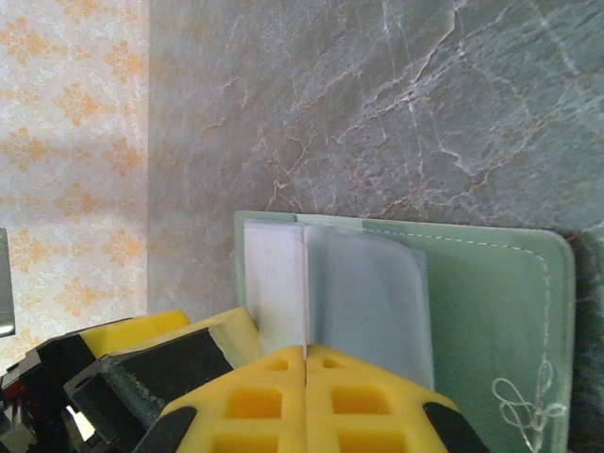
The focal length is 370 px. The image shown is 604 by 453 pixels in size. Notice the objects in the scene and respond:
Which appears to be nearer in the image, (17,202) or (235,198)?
(235,198)

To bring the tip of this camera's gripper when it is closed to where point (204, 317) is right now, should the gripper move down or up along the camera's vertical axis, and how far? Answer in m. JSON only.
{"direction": "down", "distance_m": 0.039}

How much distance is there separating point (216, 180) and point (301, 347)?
0.626ft

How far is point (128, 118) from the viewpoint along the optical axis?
56.6cm

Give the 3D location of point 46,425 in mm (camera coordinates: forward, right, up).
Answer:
(157, -112, -87)

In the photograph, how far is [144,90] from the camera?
573 mm

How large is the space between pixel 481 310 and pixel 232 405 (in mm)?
57

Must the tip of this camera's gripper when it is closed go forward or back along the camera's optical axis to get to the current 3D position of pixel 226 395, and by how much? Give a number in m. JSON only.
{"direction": "back", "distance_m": 0.025}

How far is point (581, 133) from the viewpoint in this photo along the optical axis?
0.068m

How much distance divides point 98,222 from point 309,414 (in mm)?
588

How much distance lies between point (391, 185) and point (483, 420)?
6.4 centimetres

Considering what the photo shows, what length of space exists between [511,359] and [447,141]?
0.172 ft

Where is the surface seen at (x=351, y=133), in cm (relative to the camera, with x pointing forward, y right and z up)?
(12.7, 1.6, 3.1)

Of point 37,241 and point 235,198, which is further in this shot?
point 37,241

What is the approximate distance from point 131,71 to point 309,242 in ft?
1.821

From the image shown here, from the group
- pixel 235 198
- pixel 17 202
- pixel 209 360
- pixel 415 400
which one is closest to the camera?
pixel 415 400

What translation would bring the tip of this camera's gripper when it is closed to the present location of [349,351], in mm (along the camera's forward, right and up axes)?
(27, 14, -7)

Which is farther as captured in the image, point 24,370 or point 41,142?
point 41,142

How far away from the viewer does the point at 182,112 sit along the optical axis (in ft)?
1.153

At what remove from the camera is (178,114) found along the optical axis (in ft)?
1.195

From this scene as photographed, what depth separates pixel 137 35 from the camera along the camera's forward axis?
0.562 metres

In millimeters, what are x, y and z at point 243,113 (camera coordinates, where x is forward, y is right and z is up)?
(214, -36, 64)

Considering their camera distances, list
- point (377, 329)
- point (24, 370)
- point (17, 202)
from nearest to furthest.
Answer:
point (377, 329) < point (24, 370) < point (17, 202)

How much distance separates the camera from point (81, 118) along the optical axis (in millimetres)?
534

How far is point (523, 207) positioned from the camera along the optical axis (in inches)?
3.03

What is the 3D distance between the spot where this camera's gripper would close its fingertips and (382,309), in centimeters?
2.8

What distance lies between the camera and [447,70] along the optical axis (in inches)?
3.66
